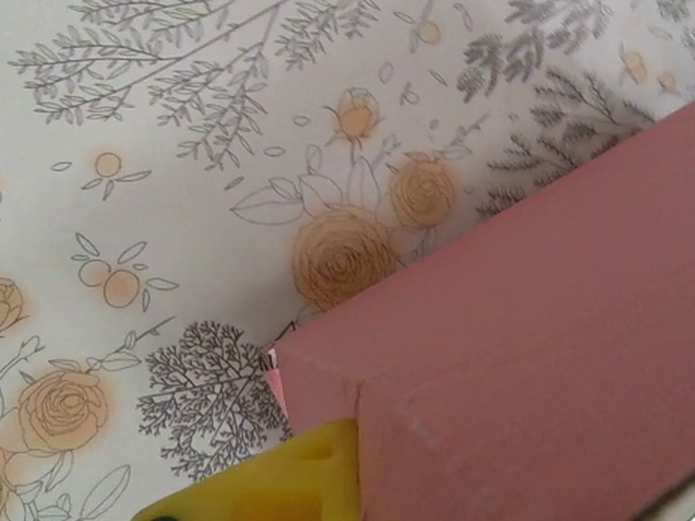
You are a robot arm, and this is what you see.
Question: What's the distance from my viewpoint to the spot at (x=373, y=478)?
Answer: 73 mm

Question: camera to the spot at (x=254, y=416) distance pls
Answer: 208 mm

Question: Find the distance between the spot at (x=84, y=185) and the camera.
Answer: 196 mm

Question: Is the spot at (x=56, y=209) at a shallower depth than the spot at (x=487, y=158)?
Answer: yes

